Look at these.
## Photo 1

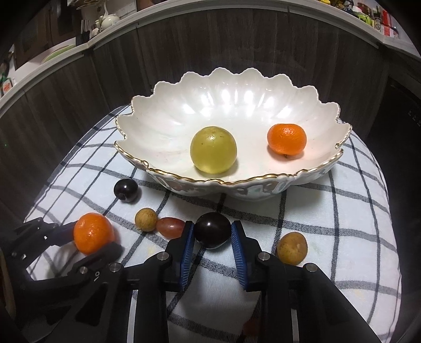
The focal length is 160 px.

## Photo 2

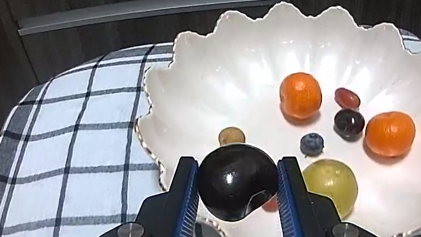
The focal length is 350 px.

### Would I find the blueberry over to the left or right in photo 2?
Right.

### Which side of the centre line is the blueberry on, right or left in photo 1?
Left.

